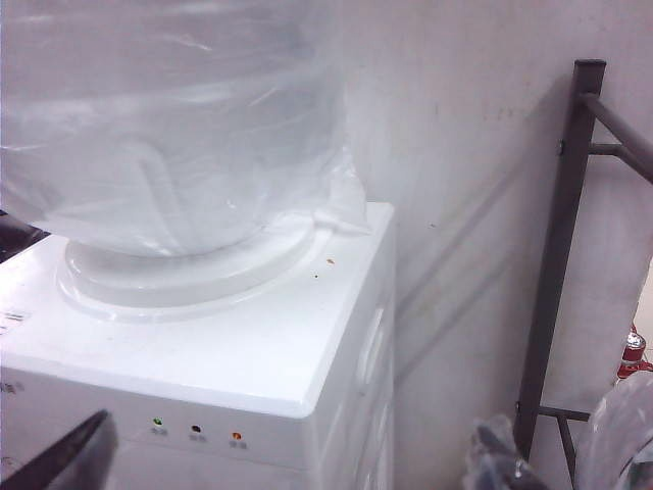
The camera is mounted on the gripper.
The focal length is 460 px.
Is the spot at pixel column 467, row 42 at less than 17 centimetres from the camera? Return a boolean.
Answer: false
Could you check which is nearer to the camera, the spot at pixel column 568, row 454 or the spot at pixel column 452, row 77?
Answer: the spot at pixel column 452, row 77
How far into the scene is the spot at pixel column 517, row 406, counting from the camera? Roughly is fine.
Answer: 54 centimetres
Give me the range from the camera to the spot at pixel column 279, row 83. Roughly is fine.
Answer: 26 centimetres
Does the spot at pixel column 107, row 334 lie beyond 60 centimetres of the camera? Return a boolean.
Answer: false
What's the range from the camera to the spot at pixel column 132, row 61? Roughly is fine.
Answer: 22 centimetres
